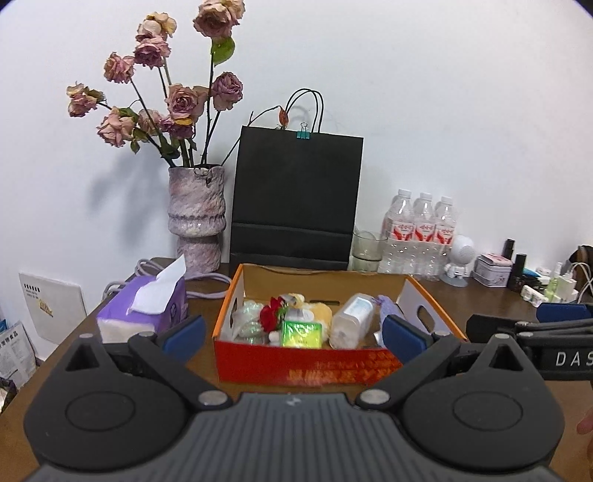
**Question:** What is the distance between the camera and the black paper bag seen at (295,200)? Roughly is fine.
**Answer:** I'd say 55 cm.

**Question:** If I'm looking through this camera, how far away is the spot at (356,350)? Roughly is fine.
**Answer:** Maybe 29 cm.

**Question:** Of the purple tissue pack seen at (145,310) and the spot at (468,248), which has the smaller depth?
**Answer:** That's the purple tissue pack seen at (145,310).

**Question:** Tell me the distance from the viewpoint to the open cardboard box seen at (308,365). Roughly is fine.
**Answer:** I'd estimate 30 cm.

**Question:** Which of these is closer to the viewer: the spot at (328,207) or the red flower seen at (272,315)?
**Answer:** Closer: the red flower seen at (272,315)

